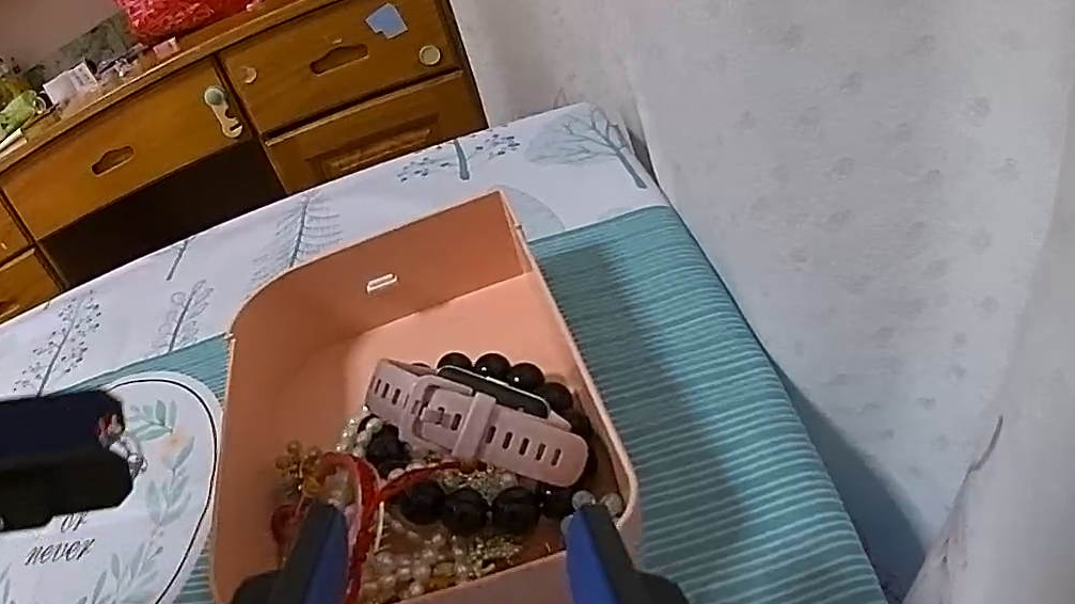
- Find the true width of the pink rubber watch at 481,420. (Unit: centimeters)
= 2.0
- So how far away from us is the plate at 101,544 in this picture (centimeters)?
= 27.2
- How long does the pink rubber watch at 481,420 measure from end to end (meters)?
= 0.069
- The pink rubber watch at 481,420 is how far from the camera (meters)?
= 0.179
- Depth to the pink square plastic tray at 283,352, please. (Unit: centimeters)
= 29.9
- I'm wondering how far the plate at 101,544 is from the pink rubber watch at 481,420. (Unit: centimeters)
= 21.4
